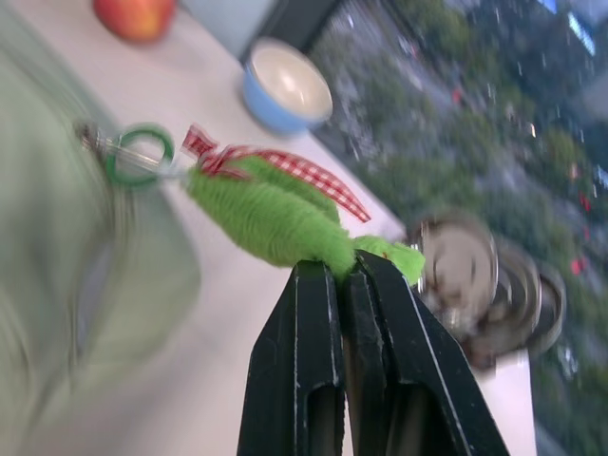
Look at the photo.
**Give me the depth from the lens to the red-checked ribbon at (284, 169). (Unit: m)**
0.126 m

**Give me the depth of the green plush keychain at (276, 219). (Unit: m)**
0.100 m

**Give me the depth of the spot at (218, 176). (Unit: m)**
0.118 m

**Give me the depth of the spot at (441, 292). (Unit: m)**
0.431 m

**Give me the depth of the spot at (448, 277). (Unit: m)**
0.429 m

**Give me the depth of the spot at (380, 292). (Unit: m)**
0.072 m

